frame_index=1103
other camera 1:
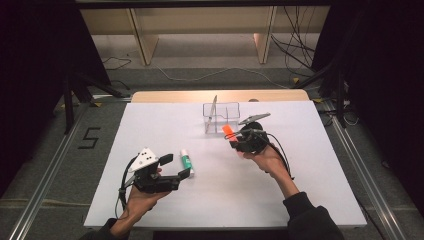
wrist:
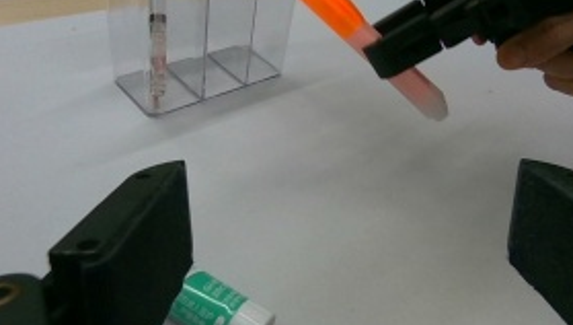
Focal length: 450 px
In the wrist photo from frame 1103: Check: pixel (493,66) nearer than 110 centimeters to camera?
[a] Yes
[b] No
[a] Yes
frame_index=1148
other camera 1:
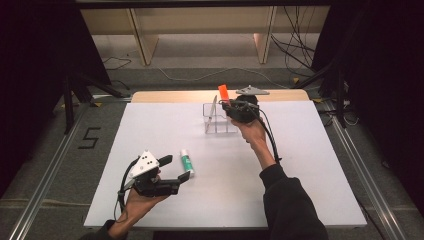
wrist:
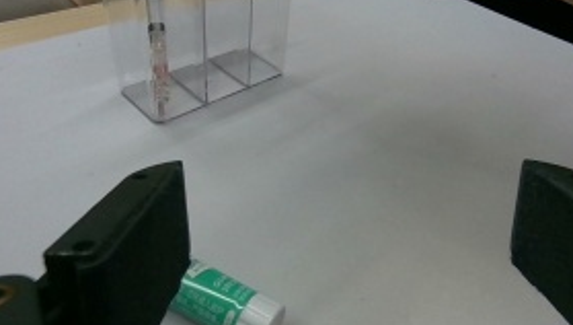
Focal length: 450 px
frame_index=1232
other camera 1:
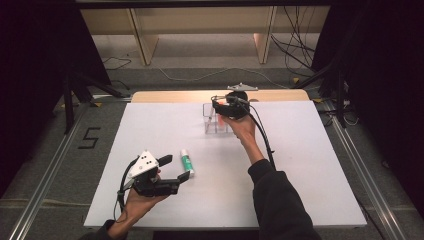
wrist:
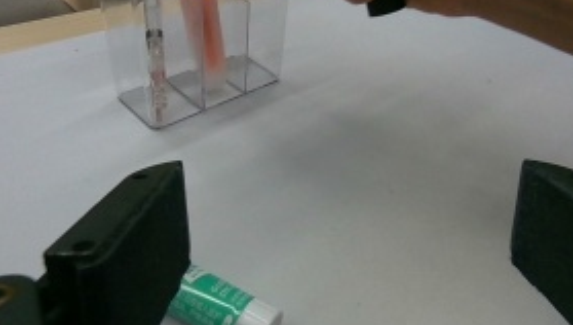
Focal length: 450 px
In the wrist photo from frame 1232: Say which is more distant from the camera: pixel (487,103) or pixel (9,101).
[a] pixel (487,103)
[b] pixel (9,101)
[a] pixel (487,103)
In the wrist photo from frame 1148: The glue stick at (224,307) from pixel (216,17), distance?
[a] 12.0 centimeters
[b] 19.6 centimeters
[b] 19.6 centimeters
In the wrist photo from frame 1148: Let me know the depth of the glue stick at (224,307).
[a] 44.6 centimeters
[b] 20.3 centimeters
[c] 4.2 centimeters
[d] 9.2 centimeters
[b] 20.3 centimeters
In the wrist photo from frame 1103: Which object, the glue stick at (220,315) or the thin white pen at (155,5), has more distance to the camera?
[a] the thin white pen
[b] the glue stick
[a] the thin white pen
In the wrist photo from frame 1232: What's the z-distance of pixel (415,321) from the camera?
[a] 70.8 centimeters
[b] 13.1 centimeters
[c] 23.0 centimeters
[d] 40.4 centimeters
[c] 23.0 centimeters
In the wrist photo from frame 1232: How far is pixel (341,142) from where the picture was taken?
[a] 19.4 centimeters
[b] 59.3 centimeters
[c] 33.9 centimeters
[c] 33.9 centimeters
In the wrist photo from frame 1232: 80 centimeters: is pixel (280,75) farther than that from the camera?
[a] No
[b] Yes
[a] No
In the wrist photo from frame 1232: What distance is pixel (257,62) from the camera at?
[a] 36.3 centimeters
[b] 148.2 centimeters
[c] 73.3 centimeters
[a] 36.3 centimeters
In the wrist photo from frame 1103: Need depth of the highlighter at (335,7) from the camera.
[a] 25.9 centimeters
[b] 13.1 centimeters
[a] 25.9 centimeters
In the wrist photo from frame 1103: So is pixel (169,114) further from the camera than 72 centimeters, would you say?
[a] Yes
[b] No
[b] No
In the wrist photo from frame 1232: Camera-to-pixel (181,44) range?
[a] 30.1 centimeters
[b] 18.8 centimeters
[a] 30.1 centimeters
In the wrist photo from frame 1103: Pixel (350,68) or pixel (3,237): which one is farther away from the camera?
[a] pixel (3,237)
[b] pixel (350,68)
[b] pixel (350,68)
